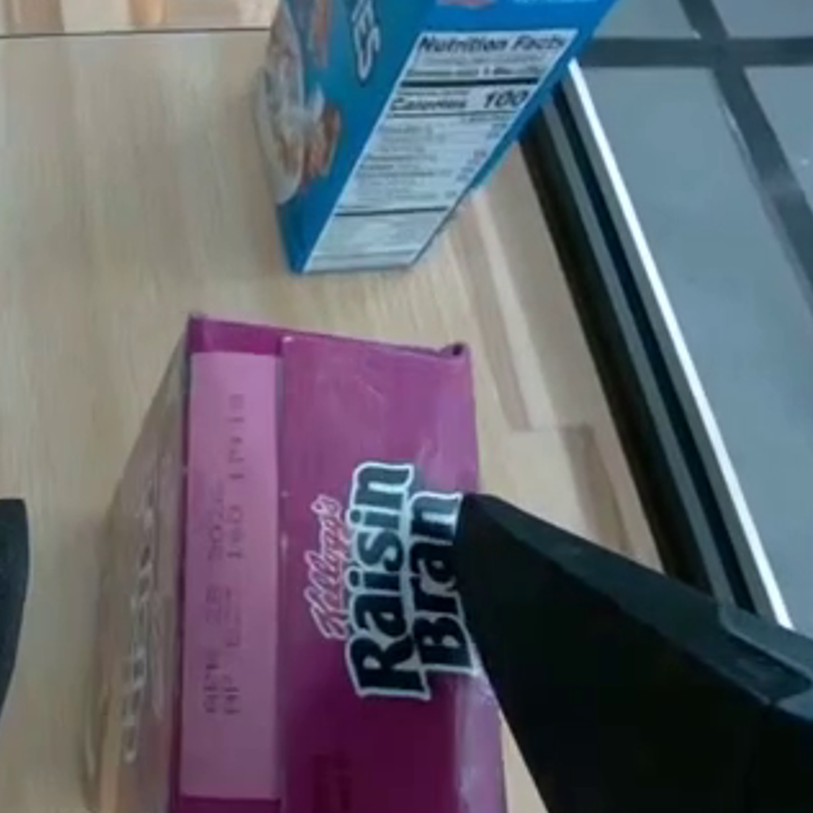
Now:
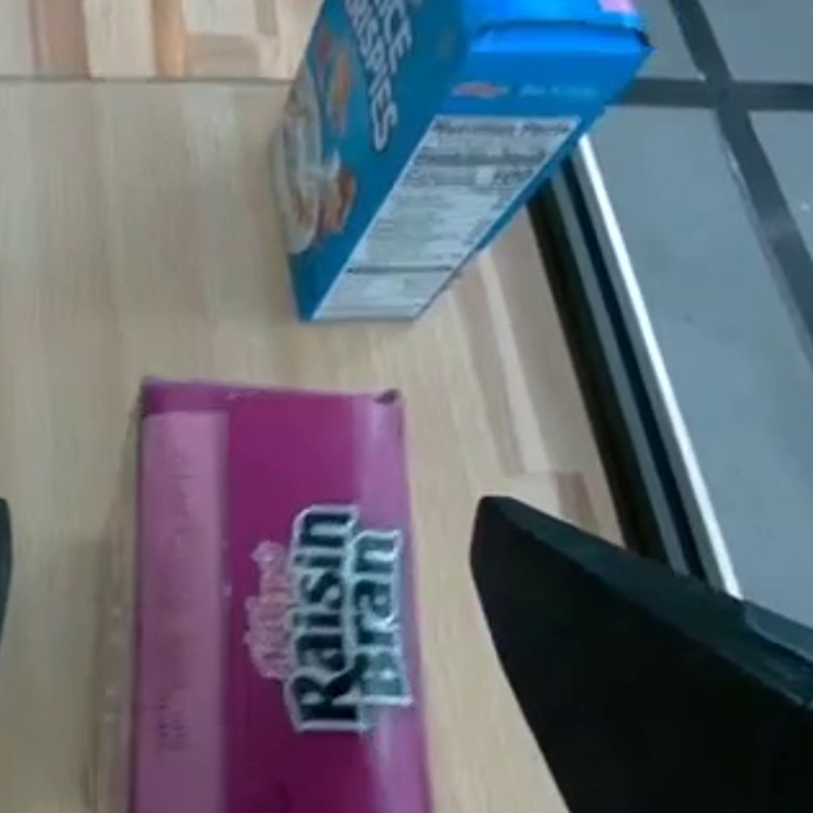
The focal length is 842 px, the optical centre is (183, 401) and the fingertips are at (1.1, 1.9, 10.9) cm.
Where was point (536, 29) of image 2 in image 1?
out of view
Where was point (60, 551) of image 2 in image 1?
[52, 527]
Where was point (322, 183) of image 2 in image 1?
[307, 125]
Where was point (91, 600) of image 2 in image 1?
[88, 579]
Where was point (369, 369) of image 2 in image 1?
[366, 322]
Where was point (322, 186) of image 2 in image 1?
[307, 127]
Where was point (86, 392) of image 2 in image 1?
[70, 360]
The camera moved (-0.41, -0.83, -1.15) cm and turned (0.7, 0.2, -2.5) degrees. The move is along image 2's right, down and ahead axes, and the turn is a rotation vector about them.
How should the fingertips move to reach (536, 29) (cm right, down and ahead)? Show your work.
In image 1: out of view, so can't triangulate
Estimated depth ≈ 16.6 cm
Right of the camera = (x - centre x) × depth / focal length = (536 - 183) × 16.6 / 842 = 7.0 cm
Down from the camera = (y - centre y) × depth / focal length = (29 - 401) × 16.6 / 842 = -7.3 cm
Offset = (right, down, depth) - fingertips = (7.0, -7.3, 16.6) - (1.1, 1.9, 10.9) = (5.9, -9.2, 5.7) cm
Between the fingers? no
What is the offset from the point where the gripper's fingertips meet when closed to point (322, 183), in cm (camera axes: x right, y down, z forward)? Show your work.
In image 1: (307, 125)
Lens distortion: small
Corrected for the turn = (307, 125) rotated by (-0.7, -0.2, 2.5) degrees = (315, 142)
Shift in y = 142 - 183 = -41 px
Pixels from centre = 142 - 401 = -259 px
Depth = (focal length × move down - pixels from centre × move ahead) / shift = (842 × (-0.83) - (-259) × (-1.15)) / (-41) = (-698.86 - 297.85) / (-41) = -996.71 / (-41) = 24.3 cm
Right of the camera = (x - centre x) × depth / focal length = (322 - 183) × 24.3 / 842 = 4.0 cm
Down from the camera = (y - centre y) × depth / focal length = (183 - 401) × 24.3 / 842 = -6.3 cm
Offset = (right, down, depth) - fingertips = (4.0, -6.3, 24.3) - (1.1, 1.9, 10.9) = (2.9, -8.2, 13.4) cm
Between the fingers? no
